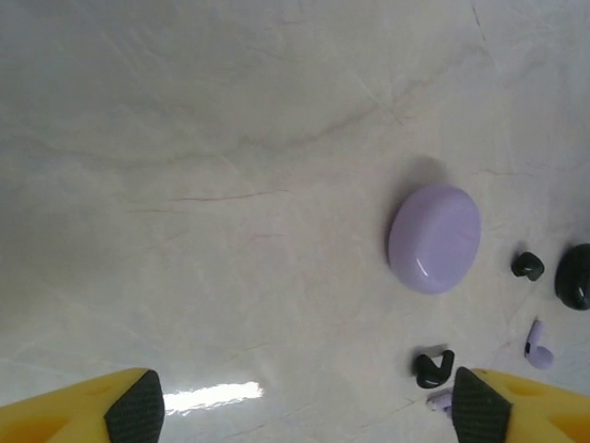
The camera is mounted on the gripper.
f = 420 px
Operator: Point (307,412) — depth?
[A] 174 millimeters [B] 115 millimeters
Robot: A
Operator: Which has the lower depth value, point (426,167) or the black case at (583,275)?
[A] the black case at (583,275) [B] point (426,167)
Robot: B
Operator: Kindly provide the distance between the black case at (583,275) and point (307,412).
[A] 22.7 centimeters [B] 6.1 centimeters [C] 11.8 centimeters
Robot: A
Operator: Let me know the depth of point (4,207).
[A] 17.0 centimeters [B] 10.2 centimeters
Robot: B
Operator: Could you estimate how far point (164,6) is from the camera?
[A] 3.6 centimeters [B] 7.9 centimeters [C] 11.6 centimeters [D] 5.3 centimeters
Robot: C
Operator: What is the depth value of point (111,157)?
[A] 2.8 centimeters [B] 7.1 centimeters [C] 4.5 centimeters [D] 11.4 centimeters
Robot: D
